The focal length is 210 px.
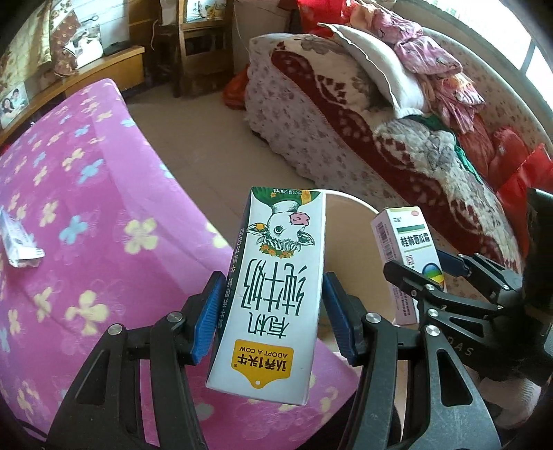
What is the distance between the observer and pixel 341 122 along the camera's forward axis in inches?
20.14

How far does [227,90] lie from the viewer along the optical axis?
1.019m

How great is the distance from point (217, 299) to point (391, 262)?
0.132 metres

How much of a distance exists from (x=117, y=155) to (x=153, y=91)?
144.0cm

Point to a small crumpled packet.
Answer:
(19,242)

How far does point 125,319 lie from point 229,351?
0.379 ft

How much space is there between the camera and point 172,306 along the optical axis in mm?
147

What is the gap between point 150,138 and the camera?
2.866ft

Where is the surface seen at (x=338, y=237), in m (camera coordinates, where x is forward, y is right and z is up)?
(0.425, 0.133, -0.023)

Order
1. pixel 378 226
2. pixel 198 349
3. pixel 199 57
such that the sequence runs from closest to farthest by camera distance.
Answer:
pixel 198 349, pixel 378 226, pixel 199 57

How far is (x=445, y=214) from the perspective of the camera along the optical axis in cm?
41.1

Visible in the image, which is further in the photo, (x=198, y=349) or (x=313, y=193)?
(x=313, y=193)

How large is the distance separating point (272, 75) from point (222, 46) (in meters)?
0.815

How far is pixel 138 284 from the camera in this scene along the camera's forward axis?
14.9 centimetres

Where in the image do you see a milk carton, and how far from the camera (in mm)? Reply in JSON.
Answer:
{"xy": [273, 284], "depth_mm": 97}

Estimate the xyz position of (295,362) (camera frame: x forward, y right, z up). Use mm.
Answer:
(79, 9, -59)

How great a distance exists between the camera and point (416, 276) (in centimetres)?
12.6

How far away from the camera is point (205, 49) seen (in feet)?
3.160

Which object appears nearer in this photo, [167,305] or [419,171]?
[167,305]
